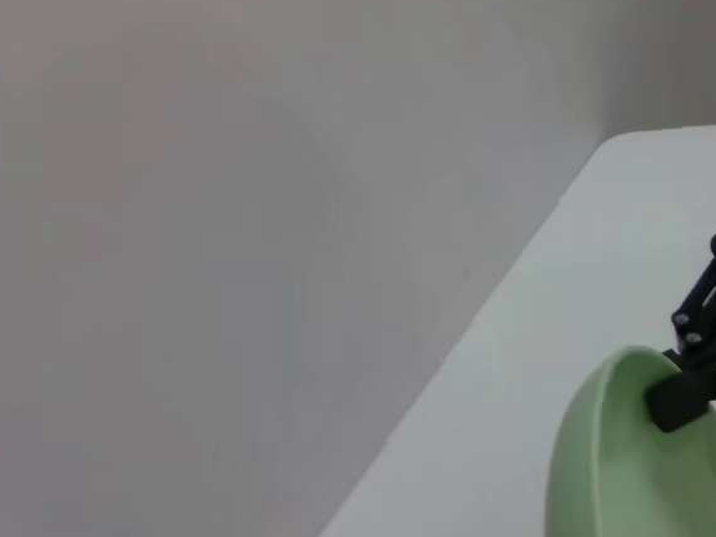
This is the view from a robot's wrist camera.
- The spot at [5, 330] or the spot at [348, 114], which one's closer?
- The spot at [5, 330]
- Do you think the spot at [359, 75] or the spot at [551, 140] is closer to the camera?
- The spot at [359, 75]
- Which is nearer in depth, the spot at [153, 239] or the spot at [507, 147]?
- The spot at [153, 239]
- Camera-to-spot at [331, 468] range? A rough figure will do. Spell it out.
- Sixty centimetres
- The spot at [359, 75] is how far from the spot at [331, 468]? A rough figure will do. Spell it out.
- Thirty-one centimetres
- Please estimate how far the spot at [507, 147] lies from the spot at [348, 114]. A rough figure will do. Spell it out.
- Twenty-three centimetres
